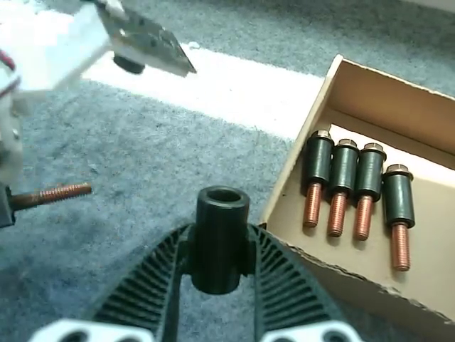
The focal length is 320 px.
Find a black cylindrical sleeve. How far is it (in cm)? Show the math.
Pixel: (221, 213)
Opposite edges: (214, 293), (222, 187)
Apparent span = sqrt((222 - 214)**2 + (293 - 187)**2) = 106 px
Actual span ~ 4.0 cm
Depth = focal length * actual span / apparent span = 320 * 4.0 / 106 = 12.1 cm
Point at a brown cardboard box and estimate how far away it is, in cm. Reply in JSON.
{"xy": [370, 93], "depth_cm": 25.2}
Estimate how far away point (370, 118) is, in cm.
27.0
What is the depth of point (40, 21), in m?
0.312
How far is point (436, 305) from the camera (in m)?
0.199
